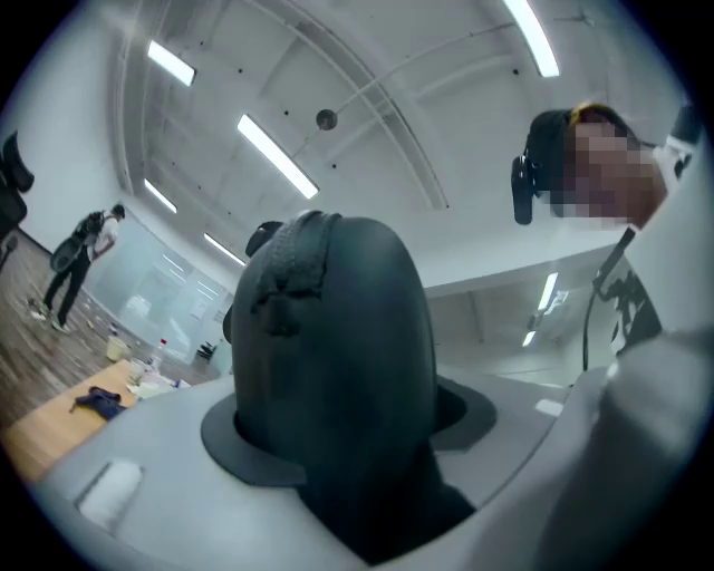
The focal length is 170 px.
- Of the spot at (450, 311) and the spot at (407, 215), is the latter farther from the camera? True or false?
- False
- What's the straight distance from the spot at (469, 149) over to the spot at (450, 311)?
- 3.64 meters
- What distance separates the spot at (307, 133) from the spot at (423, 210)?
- 2.07 meters
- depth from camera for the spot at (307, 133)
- 1.87 meters
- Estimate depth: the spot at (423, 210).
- 2.42 meters
